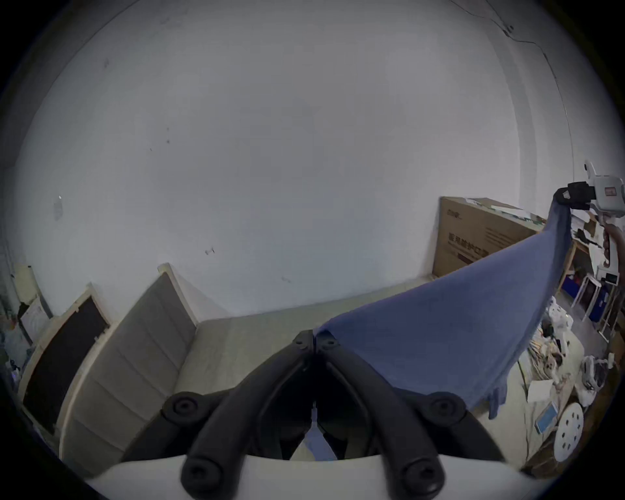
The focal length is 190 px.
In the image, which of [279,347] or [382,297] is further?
[382,297]

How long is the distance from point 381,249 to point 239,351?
84.7 cm

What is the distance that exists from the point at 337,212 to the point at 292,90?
57.6 centimetres

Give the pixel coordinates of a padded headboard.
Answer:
(136,344)

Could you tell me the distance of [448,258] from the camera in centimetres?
89.8

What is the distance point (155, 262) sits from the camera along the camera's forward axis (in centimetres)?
74.4

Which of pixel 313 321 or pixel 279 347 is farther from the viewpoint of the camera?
pixel 313 321

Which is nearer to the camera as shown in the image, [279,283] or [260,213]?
[260,213]

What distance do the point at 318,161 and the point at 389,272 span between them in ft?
2.307

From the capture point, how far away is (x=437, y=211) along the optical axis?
896 mm

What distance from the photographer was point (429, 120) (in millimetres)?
677

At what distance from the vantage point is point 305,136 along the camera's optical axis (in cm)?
66.3

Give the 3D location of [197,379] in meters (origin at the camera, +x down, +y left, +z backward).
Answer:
(0.537, 0.481, -0.553)

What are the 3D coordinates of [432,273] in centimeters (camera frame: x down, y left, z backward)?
(15.2, -78.8, -105.2)

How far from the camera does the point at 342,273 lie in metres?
0.938

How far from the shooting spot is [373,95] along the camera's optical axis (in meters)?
0.613

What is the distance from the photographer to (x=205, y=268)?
0.809 m

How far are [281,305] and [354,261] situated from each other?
1.470 feet
